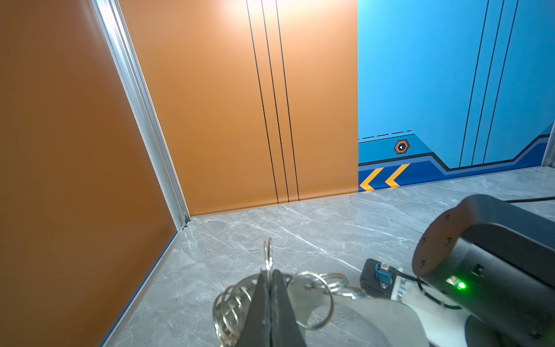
the spot at [384, 145] camera range:
610 mm
camera range to the spot at [202, 232]:
570 mm
the spot at [188, 262] z distance from camera:
470 mm
the spot at [221, 151] depth from viewpoint:
622 mm
nearer item, the spot at [191, 240] vs the spot at [59, 69]:
The spot at [59, 69]
